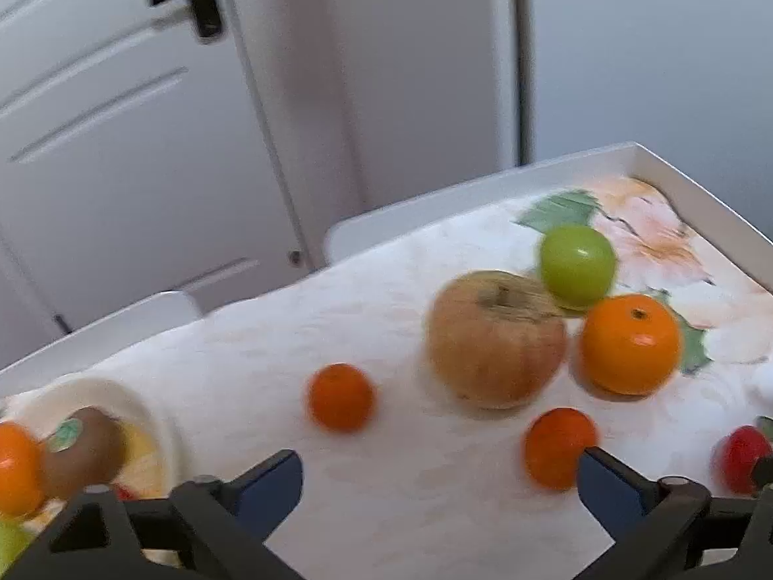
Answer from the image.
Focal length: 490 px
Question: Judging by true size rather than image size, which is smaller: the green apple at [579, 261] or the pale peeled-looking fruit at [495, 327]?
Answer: the green apple

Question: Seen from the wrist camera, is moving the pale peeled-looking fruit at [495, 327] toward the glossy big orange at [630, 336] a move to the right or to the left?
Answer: right

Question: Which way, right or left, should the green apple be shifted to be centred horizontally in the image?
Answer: left

